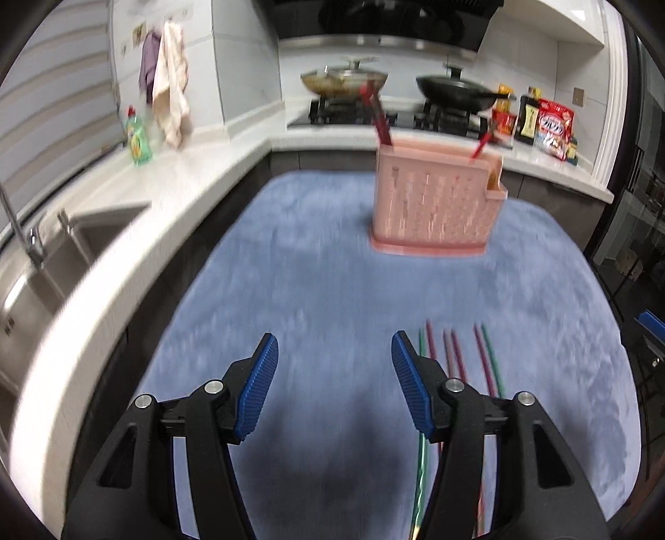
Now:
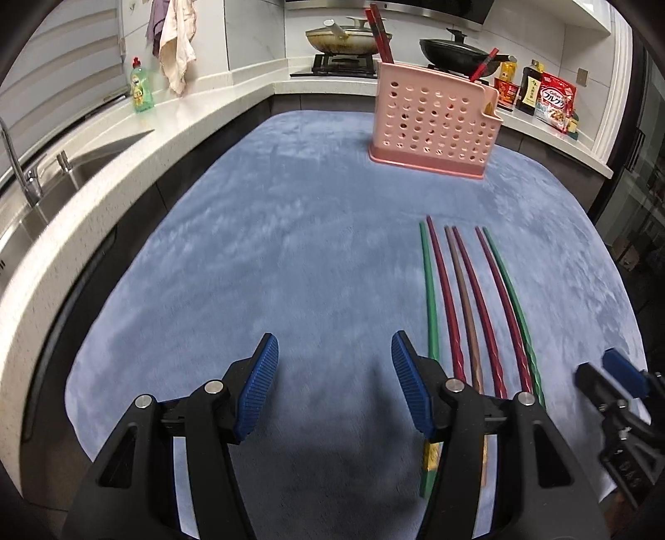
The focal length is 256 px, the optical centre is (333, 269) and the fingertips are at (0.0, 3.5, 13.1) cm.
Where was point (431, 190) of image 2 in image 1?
[432, 283]
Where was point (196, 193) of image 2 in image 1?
[200, 293]
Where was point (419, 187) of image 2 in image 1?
[420, 280]
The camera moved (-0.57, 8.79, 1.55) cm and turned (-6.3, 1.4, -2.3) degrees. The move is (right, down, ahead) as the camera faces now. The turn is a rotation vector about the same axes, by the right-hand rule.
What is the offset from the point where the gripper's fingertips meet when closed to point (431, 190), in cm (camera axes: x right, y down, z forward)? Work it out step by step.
Match in image 1: (432, 283)
Lens distortion: too large to triangulate
Depth by eye ≈ 29.5 cm
Right of the camera ≈ 12.4 cm
Down from the camera ≈ -9.9 cm
From the fingertips = (right, down, depth) - fingertips = (12.4, -9.9, 29.5) - (0.0, 3.5, 13.1) = (12.4, -13.4, 16.4) cm
If I closed now, would that point be between the fingertips? no
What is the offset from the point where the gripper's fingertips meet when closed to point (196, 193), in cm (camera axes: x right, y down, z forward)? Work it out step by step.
Match in image 1: (200, 293)
Lens distortion: too large to triangulate
Depth by eye ≈ 28.5 cm
Right of the camera ≈ -17.6 cm
Down from the camera ≈ -9.8 cm
From the fingertips = (right, down, depth) - fingertips = (-17.6, -9.8, 28.5) - (0.0, 3.5, 13.1) = (-17.6, -13.3, 15.4) cm
If I closed now, would that point be between the fingertips? no
